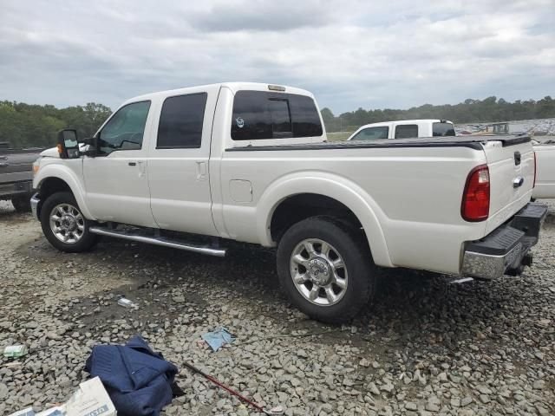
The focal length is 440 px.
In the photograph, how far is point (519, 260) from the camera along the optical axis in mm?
3334

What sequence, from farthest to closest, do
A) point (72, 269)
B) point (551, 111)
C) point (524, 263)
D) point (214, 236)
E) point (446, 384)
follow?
point (551, 111), point (72, 269), point (214, 236), point (524, 263), point (446, 384)

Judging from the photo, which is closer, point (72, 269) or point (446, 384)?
point (446, 384)

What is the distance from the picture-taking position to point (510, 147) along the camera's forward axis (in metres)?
3.31

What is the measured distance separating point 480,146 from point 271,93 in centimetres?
252

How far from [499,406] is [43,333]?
11.1 ft

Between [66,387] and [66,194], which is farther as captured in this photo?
[66,194]

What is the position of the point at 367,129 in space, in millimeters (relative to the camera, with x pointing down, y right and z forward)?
(-1792, 2050, 10148)

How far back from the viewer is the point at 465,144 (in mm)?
2816

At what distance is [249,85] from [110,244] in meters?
3.22

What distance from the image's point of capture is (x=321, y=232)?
11.5 feet

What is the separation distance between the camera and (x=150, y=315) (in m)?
3.97

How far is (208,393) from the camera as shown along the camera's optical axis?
2828 millimetres

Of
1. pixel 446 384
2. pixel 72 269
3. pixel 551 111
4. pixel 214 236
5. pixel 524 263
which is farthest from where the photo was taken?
pixel 551 111

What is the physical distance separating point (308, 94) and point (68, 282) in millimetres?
3485

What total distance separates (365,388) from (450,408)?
0.51m

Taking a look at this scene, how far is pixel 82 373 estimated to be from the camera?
9.98 ft

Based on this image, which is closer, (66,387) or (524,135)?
(66,387)

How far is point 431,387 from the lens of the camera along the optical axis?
2807 millimetres

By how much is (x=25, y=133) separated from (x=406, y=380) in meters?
17.9

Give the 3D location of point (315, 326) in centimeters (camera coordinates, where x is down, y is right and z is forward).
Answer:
(98, 31, 367)

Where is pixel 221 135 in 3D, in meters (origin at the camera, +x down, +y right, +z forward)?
(-0.67, -0.52, 4.12)

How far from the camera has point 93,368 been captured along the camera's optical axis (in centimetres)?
275
